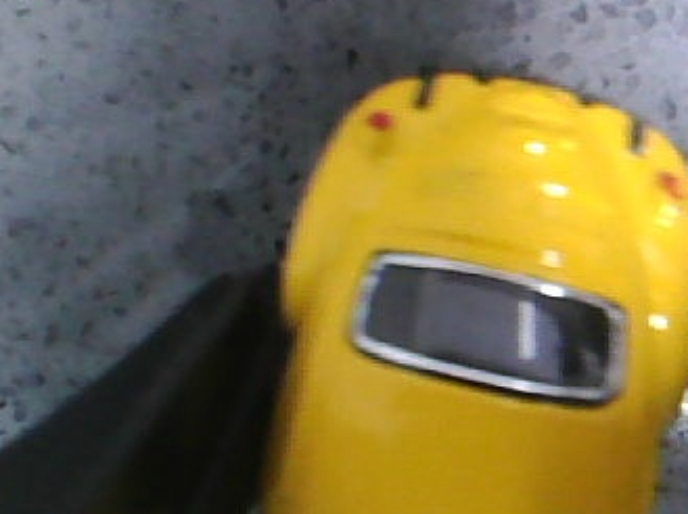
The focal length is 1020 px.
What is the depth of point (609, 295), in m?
0.099
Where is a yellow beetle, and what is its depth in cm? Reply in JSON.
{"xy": [496, 283], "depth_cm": 9.7}
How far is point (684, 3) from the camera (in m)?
0.123
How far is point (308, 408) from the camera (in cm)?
9.8
